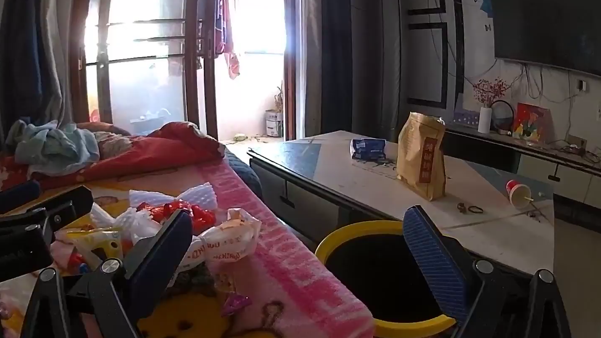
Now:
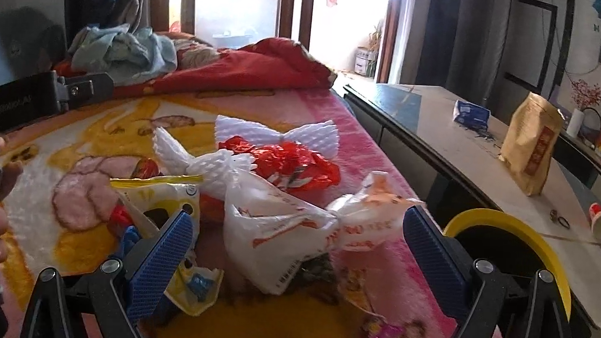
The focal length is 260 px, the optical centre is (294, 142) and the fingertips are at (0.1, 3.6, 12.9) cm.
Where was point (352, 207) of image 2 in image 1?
[213, 232]
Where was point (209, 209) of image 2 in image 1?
[127, 245]
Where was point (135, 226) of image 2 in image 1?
[85, 263]
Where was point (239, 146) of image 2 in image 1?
[145, 208]
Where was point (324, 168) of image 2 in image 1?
[200, 214]
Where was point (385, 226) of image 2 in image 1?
[235, 240]
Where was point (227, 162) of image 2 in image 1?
[133, 215]
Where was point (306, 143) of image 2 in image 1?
[190, 201]
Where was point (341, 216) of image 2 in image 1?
[205, 238]
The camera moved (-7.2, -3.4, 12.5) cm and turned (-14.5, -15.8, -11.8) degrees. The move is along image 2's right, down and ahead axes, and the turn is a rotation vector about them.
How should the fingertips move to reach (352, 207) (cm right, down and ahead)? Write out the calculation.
In image 1: (213, 232)
Lens distortion: too large to triangulate
Depth ≈ 19.9 cm
Right of the camera ≈ 4.7 cm
Down from the camera ≈ 5.2 cm
Offset = (right, down, depth) - fingertips = (4.7, 5.2, 19.9) - (0.1, 3.6, 12.9) = (4.6, 1.6, 7.0) cm
Would closing now pinch that exact spot? no
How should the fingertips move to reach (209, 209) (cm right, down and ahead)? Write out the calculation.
In image 1: (127, 245)
Lens distortion: too large to triangulate
Depth ≈ 22.2 cm
Right of the camera ≈ -7.7 cm
Down from the camera ≈ 6.1 cm
Offset = (right, down, depth) - fingertips = (-7.7, 6.1, 22.2) - (0.1, 3.6, 12.9) = (-7.8, 2.5, 9.3) cm
Would closing now pinch that exact spot? no
